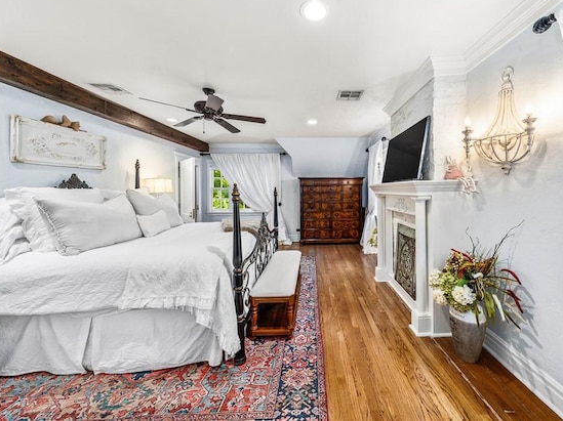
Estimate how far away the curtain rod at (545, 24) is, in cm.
132.6
